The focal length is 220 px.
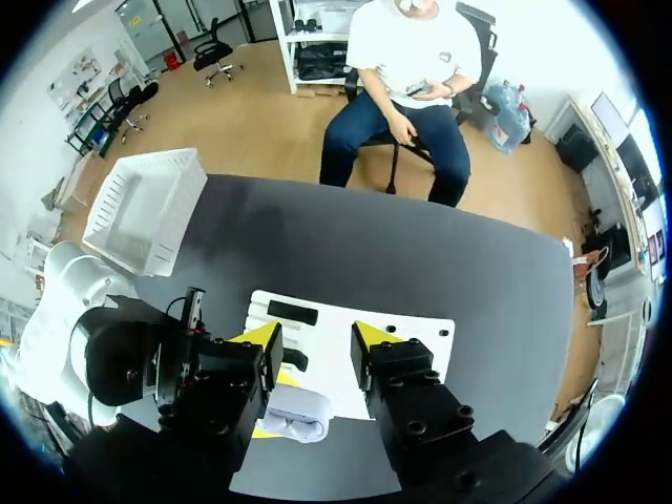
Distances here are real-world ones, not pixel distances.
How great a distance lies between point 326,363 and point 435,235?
0.250 metres

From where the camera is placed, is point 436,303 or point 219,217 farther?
point 219,217

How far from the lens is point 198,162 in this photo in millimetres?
357

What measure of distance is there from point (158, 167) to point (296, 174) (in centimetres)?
95.9

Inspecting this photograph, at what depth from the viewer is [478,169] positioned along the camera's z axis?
1.206 m

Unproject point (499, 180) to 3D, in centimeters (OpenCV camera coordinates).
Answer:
(124.8, -45.9, 116.7)

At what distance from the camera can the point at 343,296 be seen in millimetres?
302

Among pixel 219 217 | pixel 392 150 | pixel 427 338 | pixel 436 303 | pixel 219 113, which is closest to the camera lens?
pixel 427 338

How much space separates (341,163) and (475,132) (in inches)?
53.37

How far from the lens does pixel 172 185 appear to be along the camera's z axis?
0.405m

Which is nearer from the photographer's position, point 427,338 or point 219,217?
point 427,338

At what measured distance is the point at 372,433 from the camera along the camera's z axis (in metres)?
0.229

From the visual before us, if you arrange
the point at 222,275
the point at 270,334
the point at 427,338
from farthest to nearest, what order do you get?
the point at 222,275 > the point at 427,338 > the point at 270,334

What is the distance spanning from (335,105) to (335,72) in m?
0.286

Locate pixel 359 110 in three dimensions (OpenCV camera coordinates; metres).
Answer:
(0.146, -0.543, 0.777)

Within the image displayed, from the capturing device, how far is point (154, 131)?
1.723m

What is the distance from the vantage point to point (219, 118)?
159.7cm

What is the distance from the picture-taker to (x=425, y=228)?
1.068 feet

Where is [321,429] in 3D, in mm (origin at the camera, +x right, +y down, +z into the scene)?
(-1, 111, 98)

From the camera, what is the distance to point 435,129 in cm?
69.7

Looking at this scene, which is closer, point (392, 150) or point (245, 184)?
point (245, 184)

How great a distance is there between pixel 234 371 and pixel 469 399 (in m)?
0.362

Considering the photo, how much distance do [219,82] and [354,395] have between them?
2.940 m
